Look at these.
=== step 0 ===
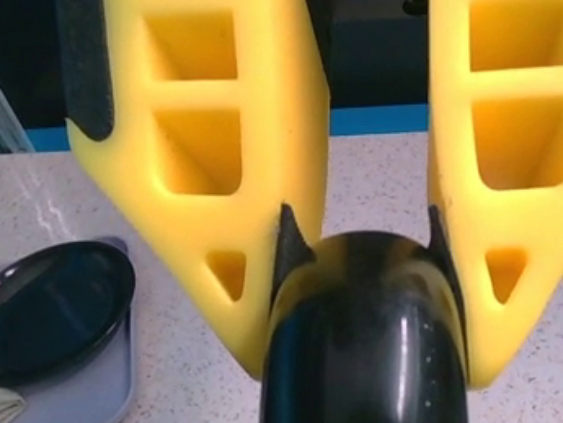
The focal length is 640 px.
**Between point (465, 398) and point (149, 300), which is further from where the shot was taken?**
It's point (149, 300).

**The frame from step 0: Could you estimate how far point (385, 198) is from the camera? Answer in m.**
0.579 meters from the camera.

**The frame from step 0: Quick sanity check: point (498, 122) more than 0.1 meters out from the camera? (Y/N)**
N

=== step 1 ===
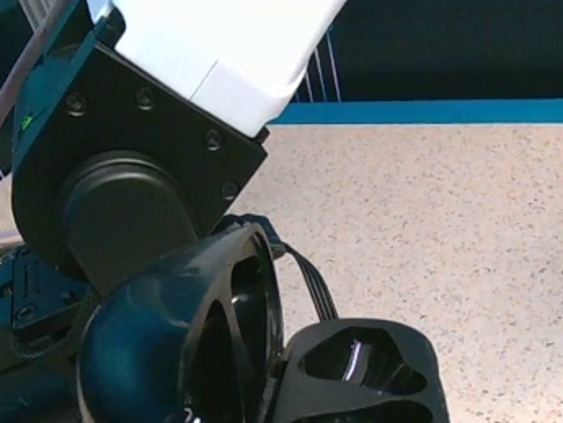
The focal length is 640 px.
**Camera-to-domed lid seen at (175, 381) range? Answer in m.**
I'd say 0.058 meters.

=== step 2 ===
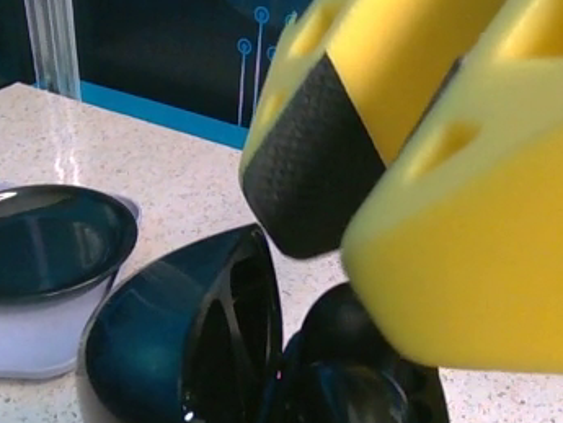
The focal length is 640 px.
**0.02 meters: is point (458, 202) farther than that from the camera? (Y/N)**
Y

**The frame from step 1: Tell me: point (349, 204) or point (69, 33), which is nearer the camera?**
The closer one is point (69, 33).

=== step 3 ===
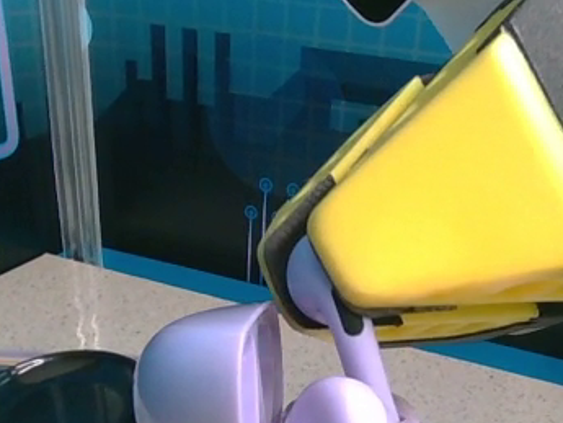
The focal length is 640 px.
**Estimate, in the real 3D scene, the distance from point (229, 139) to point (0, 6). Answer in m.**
About 0.288 meters, straight-line.

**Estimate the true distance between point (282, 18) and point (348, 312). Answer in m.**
Straight line: 0.671 meters.

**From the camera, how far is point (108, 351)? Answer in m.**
About 0.604 meters.

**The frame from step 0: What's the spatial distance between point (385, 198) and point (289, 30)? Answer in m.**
Roughly 0.506 meters.

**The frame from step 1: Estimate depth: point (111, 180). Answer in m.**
0.171 meters from the camera.

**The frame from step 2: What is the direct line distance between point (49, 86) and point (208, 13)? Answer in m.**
The distance is about 0.241 meters.

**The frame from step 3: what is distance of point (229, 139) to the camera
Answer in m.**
It's 0.790 meters away.

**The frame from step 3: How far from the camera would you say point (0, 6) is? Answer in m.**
Point (0, 6) sits about 0.761 meters away.

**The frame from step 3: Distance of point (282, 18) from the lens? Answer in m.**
Approximately 0.720 meters.

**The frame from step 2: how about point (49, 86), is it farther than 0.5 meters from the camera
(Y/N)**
Y

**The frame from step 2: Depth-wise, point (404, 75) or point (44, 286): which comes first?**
Point (404, 75) sits closer.

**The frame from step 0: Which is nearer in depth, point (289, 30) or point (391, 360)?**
Point (391, 360) is closest.

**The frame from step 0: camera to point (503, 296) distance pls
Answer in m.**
About 0.072 meters from the camera.

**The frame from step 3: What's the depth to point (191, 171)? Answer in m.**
Close to 0.827 meters.

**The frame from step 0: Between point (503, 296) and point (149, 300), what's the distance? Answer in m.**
Best guess: 0.496 meters.

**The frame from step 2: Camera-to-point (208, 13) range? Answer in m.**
Estimated at 0.745 meters.

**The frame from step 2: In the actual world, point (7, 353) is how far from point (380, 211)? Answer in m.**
The distance is about 0.431 meters.

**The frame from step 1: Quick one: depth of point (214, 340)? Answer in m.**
Approximately 0.071 meters.

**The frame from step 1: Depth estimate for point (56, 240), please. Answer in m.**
Point (56, 240) sits about 0.190 meters away.

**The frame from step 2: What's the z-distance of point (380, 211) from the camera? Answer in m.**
Point (380, 211) sits about 0.054 meters away.

